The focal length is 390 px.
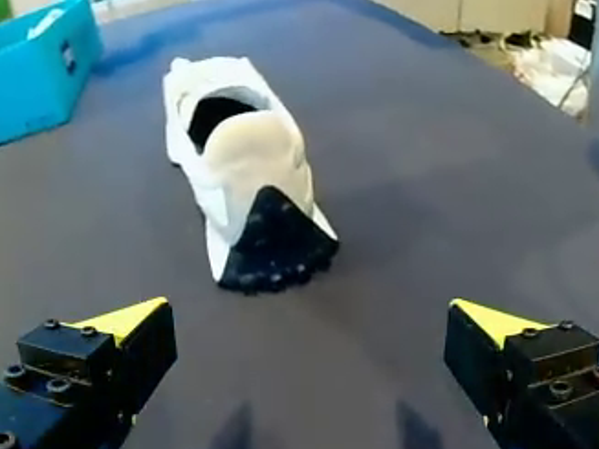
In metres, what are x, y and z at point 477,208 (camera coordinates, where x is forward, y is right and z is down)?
(0.307, 0.151, -0.010)

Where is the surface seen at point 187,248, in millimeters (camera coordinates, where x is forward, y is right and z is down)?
(307, -90, 21)

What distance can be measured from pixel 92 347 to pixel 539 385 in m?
0.094

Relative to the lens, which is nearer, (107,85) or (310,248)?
(310,248)

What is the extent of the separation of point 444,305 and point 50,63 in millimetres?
558

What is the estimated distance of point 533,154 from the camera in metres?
0.348

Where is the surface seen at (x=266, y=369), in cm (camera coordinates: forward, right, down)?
(23.1, -2.1, 9.1)

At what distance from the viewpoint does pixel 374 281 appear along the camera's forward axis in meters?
0.269

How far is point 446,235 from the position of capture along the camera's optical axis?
29.1 cm

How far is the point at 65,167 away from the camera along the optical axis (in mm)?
406

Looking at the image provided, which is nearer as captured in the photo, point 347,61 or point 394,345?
point 394,345

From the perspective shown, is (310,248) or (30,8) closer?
(310,248)

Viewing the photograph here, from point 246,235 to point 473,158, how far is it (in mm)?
246

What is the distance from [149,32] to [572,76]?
2.224 metres

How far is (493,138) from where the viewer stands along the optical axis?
1.221ft

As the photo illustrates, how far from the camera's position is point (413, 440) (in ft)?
0.617

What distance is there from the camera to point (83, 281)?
28.5 centimetres

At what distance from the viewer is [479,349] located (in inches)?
3.60

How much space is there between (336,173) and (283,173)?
0.144 meters

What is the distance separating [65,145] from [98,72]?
0.268 metres

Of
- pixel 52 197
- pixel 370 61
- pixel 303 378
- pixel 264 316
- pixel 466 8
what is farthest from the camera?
pixel 466 8

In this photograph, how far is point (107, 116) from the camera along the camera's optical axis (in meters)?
0.488

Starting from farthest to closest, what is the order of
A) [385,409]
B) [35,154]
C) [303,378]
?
[35,154]
[303,378]
[385,409]
